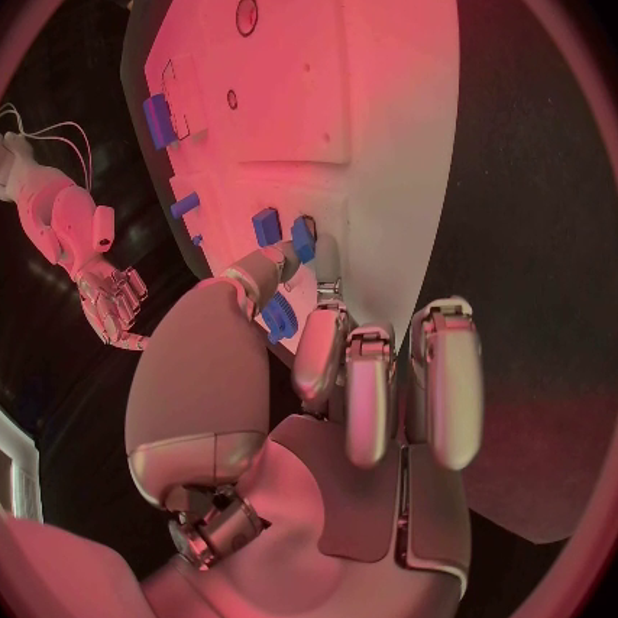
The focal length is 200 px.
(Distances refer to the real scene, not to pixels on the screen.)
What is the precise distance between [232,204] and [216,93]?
0.096 metres

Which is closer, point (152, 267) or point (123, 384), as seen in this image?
point (123, 384)

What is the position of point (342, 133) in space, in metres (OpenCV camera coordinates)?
(0.017, -0.068, 0.082)

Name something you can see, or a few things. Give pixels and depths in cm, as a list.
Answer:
- board (381, 102): 6.6 cm

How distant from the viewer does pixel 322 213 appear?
0.381ft

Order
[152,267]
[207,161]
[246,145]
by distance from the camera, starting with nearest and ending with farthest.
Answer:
[246,145], [207,161], [152,267]

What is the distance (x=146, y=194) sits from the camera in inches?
29.01

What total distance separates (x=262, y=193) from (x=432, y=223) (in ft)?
0.385

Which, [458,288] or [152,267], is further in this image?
[152,267]

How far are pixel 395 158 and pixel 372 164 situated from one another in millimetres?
12

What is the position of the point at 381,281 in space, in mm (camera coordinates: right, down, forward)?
(47, -14, 124)

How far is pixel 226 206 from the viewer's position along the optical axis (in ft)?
0.654

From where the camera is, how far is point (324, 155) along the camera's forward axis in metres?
0.093

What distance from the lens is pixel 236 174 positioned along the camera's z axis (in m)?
0.158

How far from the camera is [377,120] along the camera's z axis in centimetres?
7.3

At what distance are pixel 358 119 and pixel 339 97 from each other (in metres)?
0.012

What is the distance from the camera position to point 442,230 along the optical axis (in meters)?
0.084

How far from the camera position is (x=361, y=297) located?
0.142m
